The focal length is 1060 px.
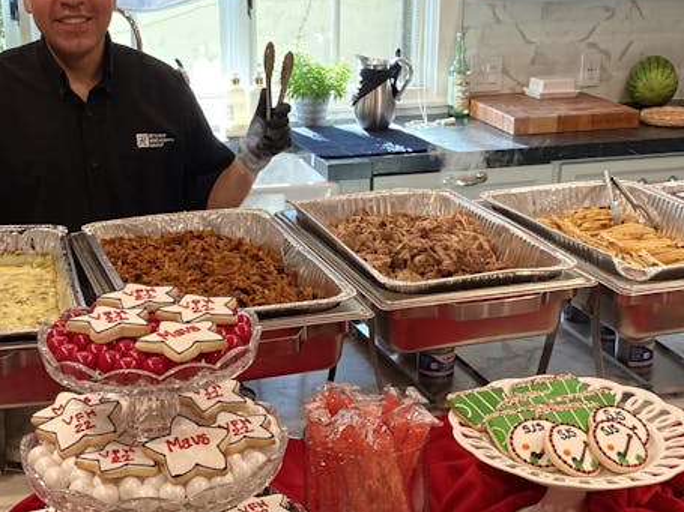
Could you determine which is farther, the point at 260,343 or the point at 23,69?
the point at 23,69

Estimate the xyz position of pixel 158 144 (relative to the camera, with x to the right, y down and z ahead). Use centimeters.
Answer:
(-48, -29, 277)

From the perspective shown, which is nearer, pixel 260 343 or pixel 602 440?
pixel 602 440

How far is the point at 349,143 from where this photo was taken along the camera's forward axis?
12.8 feet

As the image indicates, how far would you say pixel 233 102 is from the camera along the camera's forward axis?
13.9 ft

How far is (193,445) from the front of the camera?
3.91ft

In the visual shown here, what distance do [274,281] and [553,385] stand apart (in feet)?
1.86

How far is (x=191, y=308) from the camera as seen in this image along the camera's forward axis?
4.10 ft

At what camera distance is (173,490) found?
3.75ft

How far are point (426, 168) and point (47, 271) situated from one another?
6.27ft

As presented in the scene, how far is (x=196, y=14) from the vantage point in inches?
172

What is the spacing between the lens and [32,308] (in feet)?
6.14

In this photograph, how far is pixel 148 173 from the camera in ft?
9.13

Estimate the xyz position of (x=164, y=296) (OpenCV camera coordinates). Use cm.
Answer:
(-22, 5, 130)

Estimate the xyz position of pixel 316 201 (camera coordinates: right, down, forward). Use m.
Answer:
(-0.06, -0.12, 2.44)

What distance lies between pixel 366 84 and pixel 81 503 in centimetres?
309

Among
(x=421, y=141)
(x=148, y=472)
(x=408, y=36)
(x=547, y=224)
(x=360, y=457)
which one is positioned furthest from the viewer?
(x=408, y=36)

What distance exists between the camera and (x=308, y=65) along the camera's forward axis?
168 inches

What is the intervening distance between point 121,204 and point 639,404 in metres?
1.55

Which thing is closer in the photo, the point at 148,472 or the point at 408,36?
the point at 148,472

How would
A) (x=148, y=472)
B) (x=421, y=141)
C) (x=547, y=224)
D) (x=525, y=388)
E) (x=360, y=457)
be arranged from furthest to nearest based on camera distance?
(x=421, y=141) → (x=547, y=224) → (x=525, y=388) → (x=360, y=457) → (x=148, y=472)

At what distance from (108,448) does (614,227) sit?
1.51m

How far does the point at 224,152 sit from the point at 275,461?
1719 mm
